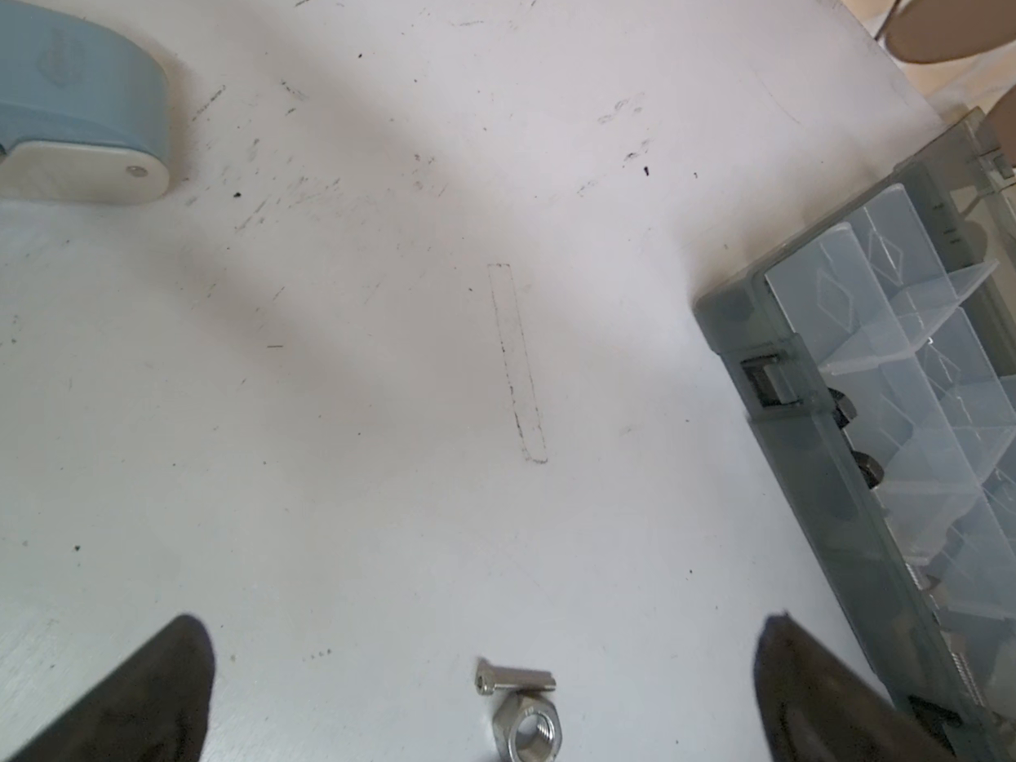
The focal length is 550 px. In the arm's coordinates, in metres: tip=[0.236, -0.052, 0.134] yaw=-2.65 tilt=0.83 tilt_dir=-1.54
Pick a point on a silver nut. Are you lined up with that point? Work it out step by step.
Silver nut: pixel (528, 735)
Where the gripper would land, going straight down: (334, 568)
Offset right in the image ≈ 0.077 m
Offset up in the image ≈ -0.062 m
Image right, in the arm's axes = (cos(yaw), sin(yaw)) = (cos(-2.65), sin(-2.65)) = (-0.882, -0.472)
Image up, in the arm's axes = (-sin(yaw), cos(yaw)) = (0.472, -0.882)
Move = offset right * image right + offset up * image up = 0.077 * (-0.882, -0.472) + (-0.062) * (0.472, -0.882) = (-0.097, 0.018) m
New position = tip + move = (0.236, -0.052) + (-0.097, 0.018) = (0.139, -0.034) m
Distance to move = sqrt((-0.097)^2 + 0.018^2) = 0.099 m
Lined up (within 0.02 m)? 0.099 >= 0.02, so no
